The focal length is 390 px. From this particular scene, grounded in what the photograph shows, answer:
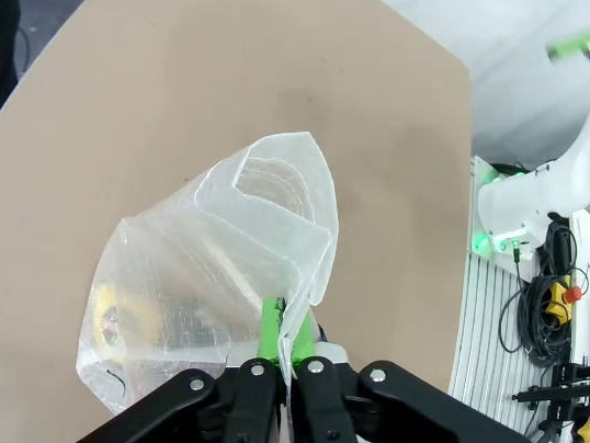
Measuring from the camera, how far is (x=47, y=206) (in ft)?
1.001

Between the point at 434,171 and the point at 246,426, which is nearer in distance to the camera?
the point at 246,426

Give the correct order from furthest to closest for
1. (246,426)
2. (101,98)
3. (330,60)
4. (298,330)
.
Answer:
(330,60) > (101,98) > (298,330) > (246,426)

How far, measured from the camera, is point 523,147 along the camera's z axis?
159.3cm

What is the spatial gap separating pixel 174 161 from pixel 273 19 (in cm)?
25.8

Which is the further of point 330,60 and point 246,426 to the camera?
point 330,60

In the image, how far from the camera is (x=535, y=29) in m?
1.010

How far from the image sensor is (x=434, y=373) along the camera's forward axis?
44.5 centimetres

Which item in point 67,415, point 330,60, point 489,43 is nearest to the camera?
point 67,415

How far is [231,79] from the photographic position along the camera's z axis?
0.430 metres

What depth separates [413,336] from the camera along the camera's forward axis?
0.446 meters

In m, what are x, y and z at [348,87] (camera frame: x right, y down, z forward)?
(0.071, -0.183, 0.513)

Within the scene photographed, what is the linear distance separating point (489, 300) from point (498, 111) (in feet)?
3.354

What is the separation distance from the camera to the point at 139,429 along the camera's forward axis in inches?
3.34

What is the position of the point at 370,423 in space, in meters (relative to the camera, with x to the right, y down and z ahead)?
(0.021, 0.059, 0.103)

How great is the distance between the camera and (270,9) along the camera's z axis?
0.491 metres

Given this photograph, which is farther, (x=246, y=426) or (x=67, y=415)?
(x=67, y=415)

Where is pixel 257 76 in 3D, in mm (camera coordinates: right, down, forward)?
(-46, -173, 448)

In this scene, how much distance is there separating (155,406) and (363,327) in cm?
35.0

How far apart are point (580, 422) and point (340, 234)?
2.541 ft

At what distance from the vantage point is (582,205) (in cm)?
60.9

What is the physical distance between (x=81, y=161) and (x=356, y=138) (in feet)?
1.065

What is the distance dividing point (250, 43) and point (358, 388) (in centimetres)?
45.1
